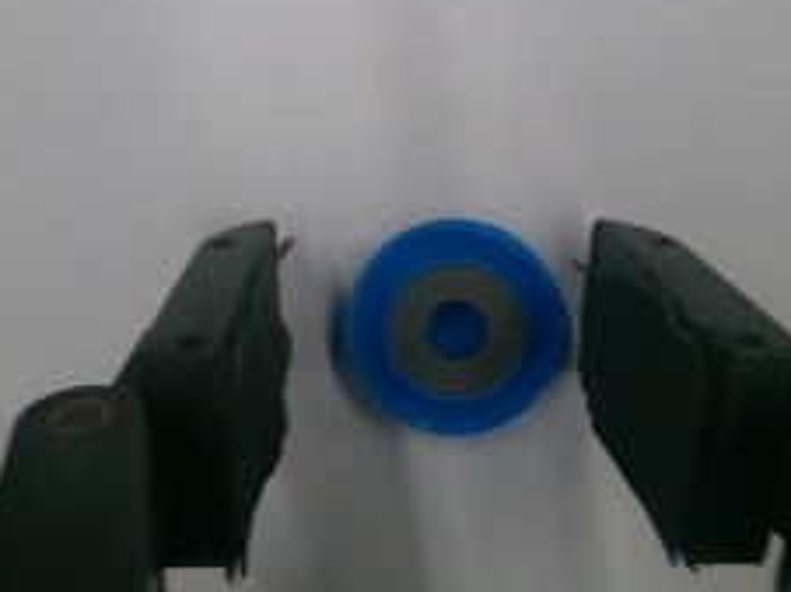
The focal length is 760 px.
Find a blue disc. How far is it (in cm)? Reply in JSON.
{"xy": [456, 313], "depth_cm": 10.3}
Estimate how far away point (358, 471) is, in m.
0.11
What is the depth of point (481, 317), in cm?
10.3
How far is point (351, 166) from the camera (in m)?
0.11
